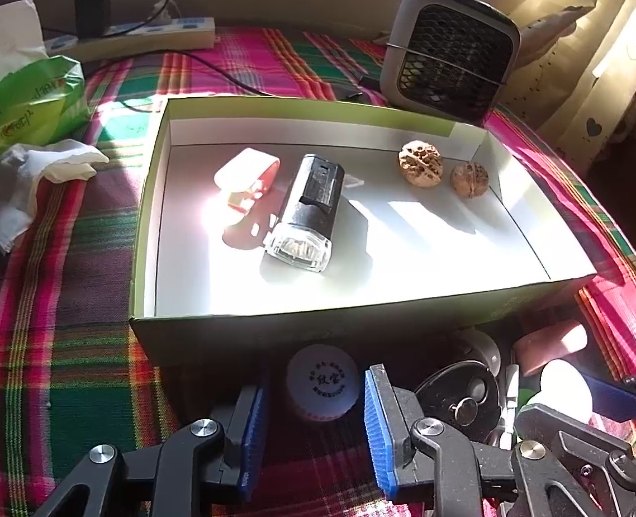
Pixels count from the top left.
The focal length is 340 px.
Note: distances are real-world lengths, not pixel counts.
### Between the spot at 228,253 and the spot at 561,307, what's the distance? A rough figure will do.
211 millimeters

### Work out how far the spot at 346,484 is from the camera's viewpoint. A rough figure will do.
105 millimeters

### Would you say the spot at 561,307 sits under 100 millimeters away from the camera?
Nope

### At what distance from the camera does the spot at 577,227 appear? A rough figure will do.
265 millimeters

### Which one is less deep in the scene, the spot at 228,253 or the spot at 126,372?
The spot at 126,372

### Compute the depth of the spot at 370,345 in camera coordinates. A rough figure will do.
137 millimeters

